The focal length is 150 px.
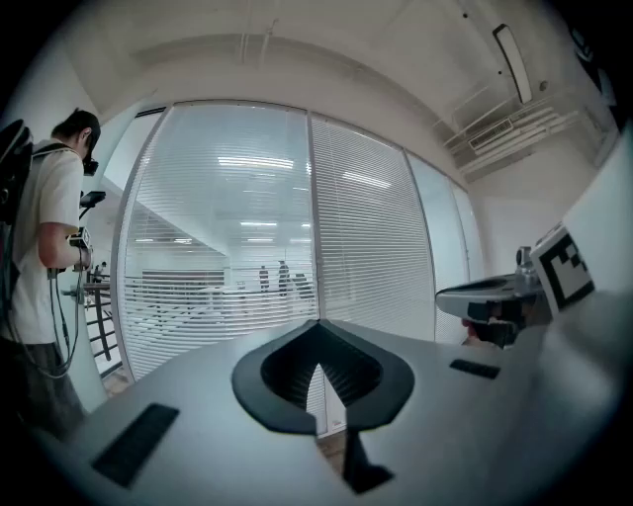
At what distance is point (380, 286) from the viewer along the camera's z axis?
0.587 meters

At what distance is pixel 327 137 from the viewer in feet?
1.863

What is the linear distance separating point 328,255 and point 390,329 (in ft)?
1.441

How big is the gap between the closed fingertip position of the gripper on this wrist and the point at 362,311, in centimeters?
50.4

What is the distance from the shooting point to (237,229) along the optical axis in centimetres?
43.9

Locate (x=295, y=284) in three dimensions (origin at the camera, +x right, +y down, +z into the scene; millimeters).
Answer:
(-73, 110, 485)

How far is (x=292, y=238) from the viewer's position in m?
0.494

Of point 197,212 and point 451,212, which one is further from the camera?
point 451,212

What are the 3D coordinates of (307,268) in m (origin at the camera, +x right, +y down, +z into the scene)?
(-0.035, 0.058, 0.502)

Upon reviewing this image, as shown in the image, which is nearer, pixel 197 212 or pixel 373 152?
pixel 197 212

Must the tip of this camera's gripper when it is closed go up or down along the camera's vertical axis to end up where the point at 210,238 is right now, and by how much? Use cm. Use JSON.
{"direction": "up", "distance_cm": 9.3}

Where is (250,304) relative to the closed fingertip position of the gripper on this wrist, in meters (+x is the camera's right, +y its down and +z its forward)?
(-0.218, 0.117, 0.324)

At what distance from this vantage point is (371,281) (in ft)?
1.889

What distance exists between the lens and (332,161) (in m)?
0.566

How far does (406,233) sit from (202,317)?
90.0 centimetres

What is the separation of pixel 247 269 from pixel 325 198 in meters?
0.372

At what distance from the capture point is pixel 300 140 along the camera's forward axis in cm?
52.3

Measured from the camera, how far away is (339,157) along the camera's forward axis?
57.9cm

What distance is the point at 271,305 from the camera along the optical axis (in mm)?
453

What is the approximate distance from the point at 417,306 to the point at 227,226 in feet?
2.954

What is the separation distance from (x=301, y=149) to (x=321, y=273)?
19.18 inches

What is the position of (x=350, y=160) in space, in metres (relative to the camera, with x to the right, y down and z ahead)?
(0.148, -0.405, 0.597)

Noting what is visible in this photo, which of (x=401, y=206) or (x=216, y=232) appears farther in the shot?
(x=401, y=206)

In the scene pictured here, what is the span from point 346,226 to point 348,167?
0.272 metres

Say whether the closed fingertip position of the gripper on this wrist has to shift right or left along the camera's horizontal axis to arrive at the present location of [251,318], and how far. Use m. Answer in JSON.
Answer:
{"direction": "left", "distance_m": 0.216}
